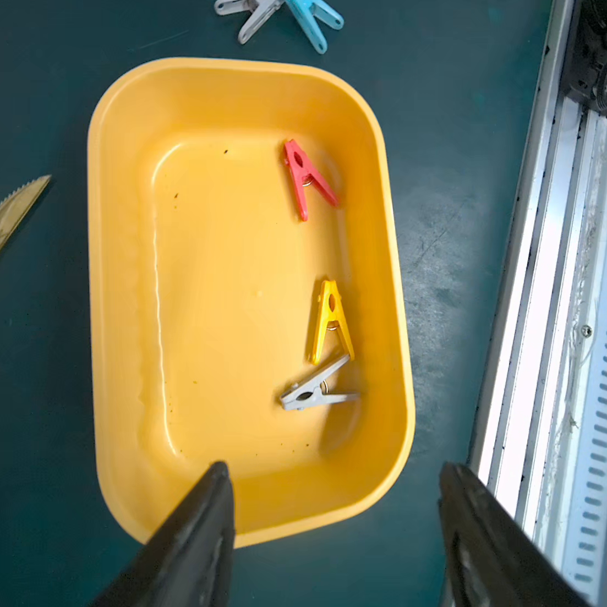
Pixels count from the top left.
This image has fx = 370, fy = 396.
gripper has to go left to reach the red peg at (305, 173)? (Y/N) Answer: Y
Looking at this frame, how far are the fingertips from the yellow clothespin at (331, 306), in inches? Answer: 7.1 in
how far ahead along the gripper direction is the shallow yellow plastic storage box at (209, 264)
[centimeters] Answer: 16.8 cm
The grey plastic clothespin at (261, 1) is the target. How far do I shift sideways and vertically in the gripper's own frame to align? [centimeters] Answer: Left: 6.1 cm, then up: 13.8 cm
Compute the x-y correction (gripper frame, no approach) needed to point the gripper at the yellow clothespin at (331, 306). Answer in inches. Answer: Left: 0.3 in, then down: 2.0 in
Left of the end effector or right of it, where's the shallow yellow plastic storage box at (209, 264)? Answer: Left
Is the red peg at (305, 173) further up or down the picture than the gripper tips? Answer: Up
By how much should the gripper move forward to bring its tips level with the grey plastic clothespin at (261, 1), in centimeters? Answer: 27.5 cm
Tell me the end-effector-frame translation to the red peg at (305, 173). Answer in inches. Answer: Left: 1.1 in, then up: 1.2 in, then forward: 8.3 in
